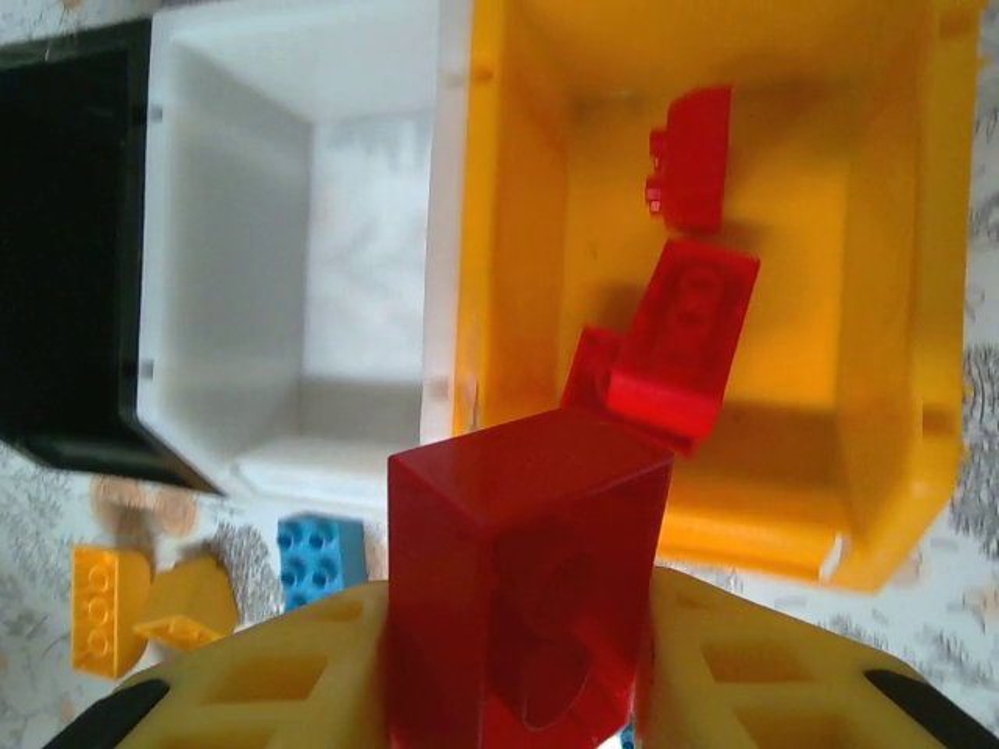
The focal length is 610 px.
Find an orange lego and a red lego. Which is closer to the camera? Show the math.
Orange lego: pixel (113, 578), depth ≈ 30.1 cm
Red lego: pixel (525, 521), depth ≈ 6.6 cm
Compare the depths: 6.6 < 30.1
Closer: red lego
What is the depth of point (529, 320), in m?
0.206
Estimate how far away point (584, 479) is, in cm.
7.4
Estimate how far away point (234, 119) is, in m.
0.235
